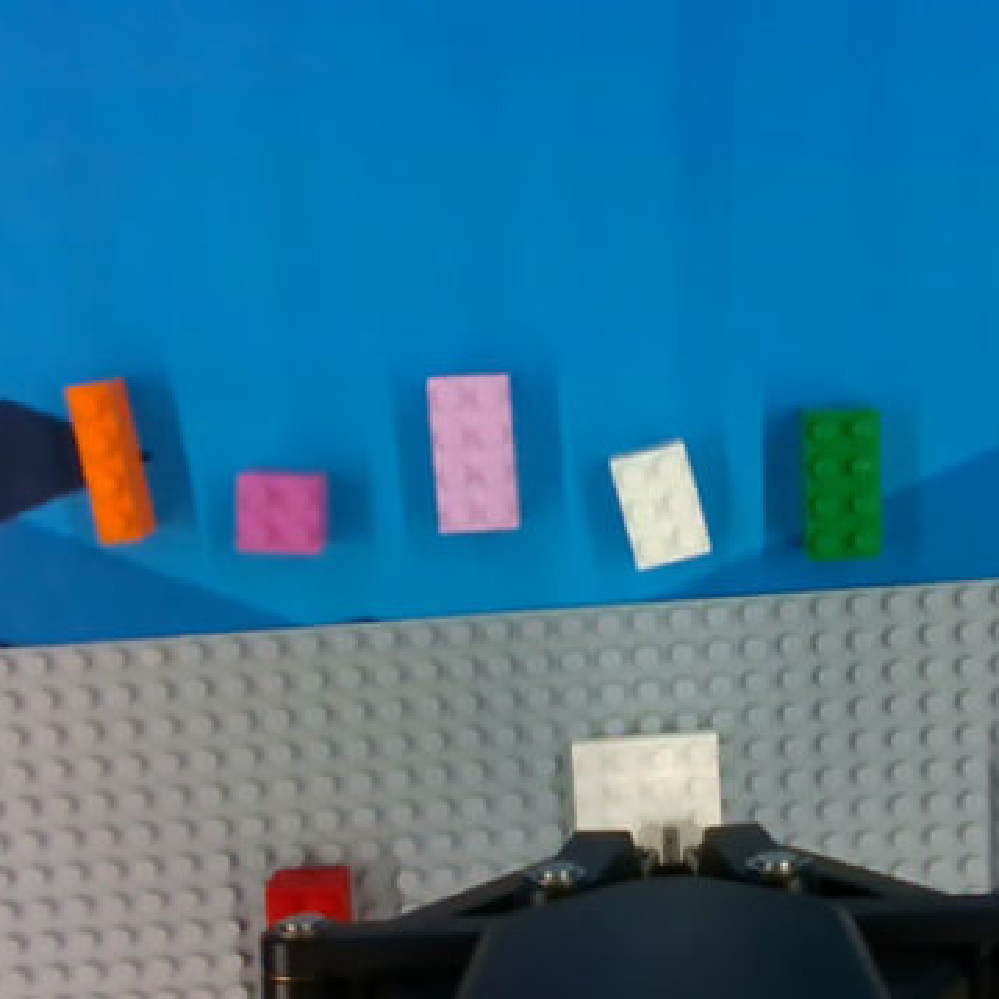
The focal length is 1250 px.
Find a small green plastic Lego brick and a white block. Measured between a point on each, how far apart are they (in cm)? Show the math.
Small green plastic Lego brick: pixel (844, 511), depth ≈ 26.3 cm
White block: pixel (653, 473), depth ≈ 25.9 cm
Difference across the image ≈ 4.1 cm
Depth difference = 26.3 − 25.9 = 0.4 cm
Straight-line distance = √(difference across the image² + depth difference²) = √(4.1² + 0.4²) = 4.1 cm
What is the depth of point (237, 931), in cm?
28.1
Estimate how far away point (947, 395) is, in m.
0.269
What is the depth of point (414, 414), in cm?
26.4
